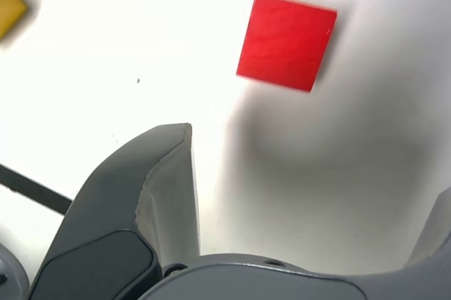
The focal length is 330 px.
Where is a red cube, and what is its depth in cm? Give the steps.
Pixel: (287, 37)
Opposite edges: (276, 84), (296, 3)
Size in pixels = sqrt((296 - 276)^2 + (84 - 3)^2) = 83 px
Real size ≈ 3.9 cm
Depth = focal length * real size / size in pixels = 330 * 3.9 / 83 = 15.5 cm
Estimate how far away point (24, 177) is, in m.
0.27
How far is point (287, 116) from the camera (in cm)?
21.2
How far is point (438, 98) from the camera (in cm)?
19.2
